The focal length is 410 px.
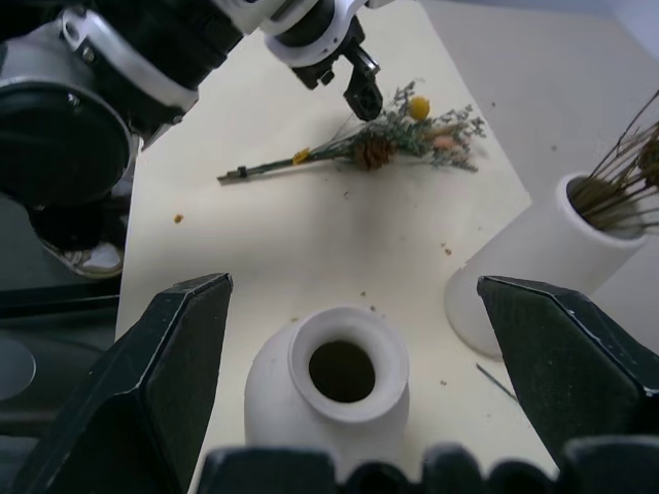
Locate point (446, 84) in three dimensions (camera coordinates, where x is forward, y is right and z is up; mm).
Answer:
(529, 156, 208)

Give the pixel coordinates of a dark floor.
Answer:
(41, 320)

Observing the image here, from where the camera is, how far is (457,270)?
33.9 centimetres

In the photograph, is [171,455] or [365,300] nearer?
[171,455]

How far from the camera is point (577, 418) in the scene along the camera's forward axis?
0.228ft

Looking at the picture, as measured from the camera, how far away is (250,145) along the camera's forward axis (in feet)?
1.317

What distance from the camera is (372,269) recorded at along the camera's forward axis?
13.52 inches

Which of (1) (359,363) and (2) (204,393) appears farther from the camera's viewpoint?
(1) (359,363)

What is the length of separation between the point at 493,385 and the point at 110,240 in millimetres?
992

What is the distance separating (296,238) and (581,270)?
20.8cm

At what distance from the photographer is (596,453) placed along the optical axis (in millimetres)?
50

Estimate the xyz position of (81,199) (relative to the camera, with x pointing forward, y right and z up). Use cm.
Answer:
(21.3, -12.9, 2.4)

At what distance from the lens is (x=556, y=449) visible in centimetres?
7.5

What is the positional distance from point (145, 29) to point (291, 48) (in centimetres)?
11.1

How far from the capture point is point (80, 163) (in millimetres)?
199

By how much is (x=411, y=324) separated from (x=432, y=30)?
1.629 feet

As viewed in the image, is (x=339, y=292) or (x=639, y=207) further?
(x=339, y=292)

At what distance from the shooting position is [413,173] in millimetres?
420
